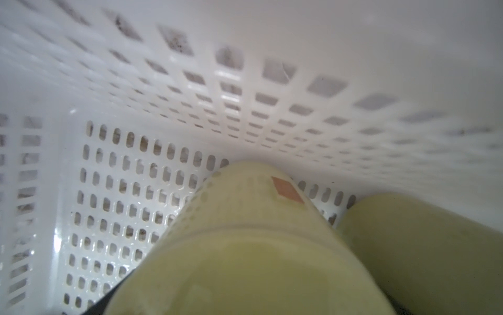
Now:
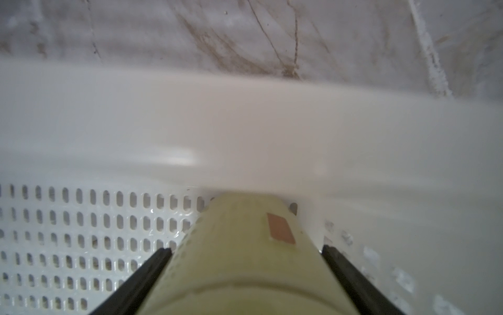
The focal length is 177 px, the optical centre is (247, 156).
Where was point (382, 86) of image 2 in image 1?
out of view
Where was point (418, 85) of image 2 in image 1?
out of view
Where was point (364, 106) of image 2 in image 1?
out of view
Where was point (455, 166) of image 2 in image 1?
out of view
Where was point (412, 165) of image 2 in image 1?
out of view
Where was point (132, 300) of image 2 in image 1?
on the gripper
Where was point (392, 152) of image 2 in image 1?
out of view
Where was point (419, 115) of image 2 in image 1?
out of view
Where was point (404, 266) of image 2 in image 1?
out of view
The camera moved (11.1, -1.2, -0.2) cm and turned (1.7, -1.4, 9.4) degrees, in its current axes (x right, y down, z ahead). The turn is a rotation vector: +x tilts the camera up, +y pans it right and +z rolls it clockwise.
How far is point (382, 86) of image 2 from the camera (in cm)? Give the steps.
Match in image 1: out of view, so can't triangulate
Depth by eye ≈ 12.2 cm
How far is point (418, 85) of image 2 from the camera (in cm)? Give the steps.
Match in image 1: out of view, so can't triangulate
Depth by eye ≈ 12.2 cm
